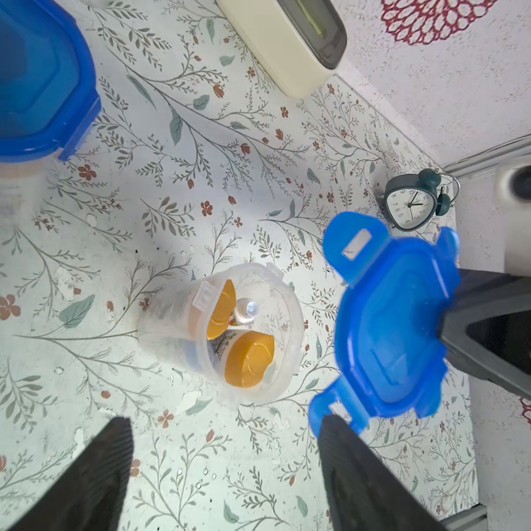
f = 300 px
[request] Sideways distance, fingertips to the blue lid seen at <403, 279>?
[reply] My estimate is 8.6 centimeters to the right.
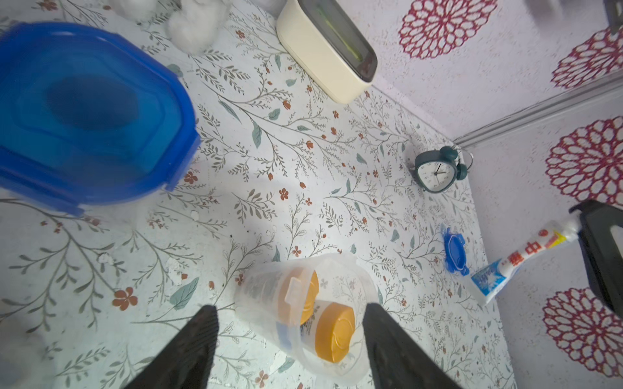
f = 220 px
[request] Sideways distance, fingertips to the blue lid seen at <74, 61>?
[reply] My estimate is 11.1 centimeters to the left.
